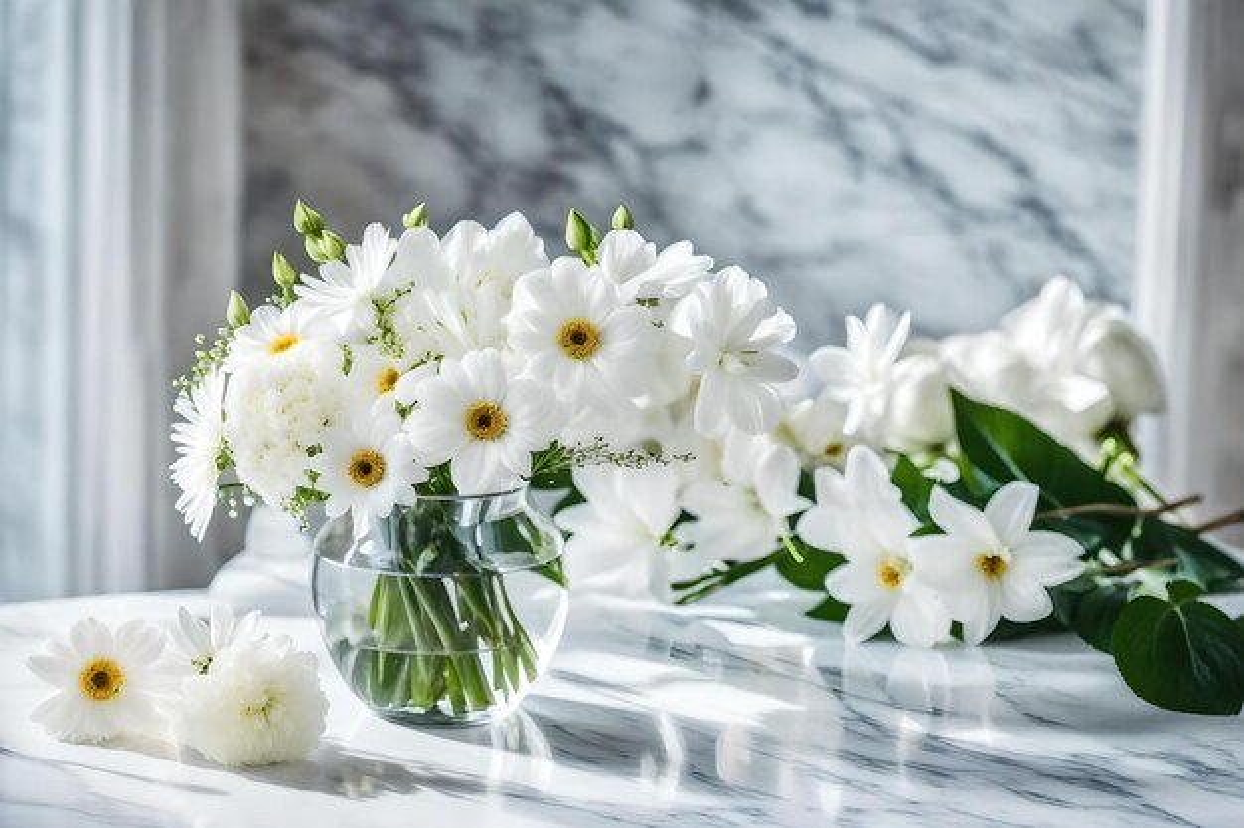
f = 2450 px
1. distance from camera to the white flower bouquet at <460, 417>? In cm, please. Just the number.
108.7
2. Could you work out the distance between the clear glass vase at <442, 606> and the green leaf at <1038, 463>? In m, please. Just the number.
0.397
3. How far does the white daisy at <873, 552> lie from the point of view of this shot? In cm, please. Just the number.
126.4
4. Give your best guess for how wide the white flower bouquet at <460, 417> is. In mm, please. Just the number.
283
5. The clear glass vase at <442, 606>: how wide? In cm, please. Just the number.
11.4
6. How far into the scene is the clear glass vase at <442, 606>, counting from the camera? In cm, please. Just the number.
112.6
